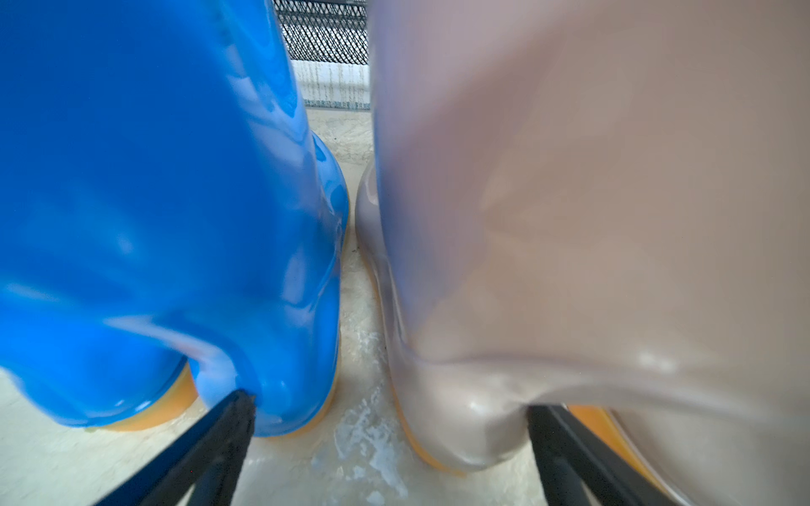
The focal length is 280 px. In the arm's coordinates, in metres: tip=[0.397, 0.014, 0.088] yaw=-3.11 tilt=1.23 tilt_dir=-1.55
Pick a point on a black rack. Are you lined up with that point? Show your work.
Black rack: pixel (324, 31)
Going straight down, the gripper lands at: (386, 450)
Gap right in the picture: about -0.083 m
Gap up in the picture: about 0.389 m
Picture right, in the arm's axes = (cos(yaw), sin(yaw)) = (cos(-3.11), sin(-3.11)) = (-1.000, -0.032)
Picture up, in the arm's axes = (-sin(yaw), cos(yaw)) = (0.032, -1.000)
Move = gap right * picture right + gap up * picture up = -0.083 * (-1.000, -0.032) + 0.389 * (0.032, -1.000) = (0.095, -0.386) m
Goal = tip + move = (0.397, 0.014) + (0.095, -0.386) = (0.492, -0.372) m
Distance to move = sqrt(0.095^2 + (-0.386)^2) = 0.398 m
Lined up (within 0.02 m)? 0.398 >= 0.02, so no
